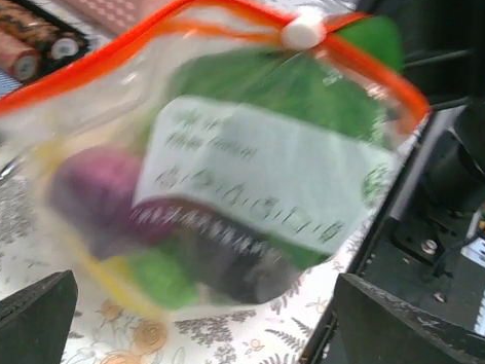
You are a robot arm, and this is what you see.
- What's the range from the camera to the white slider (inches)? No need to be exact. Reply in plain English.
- The distance between the lens and the white slider is 7 inches.
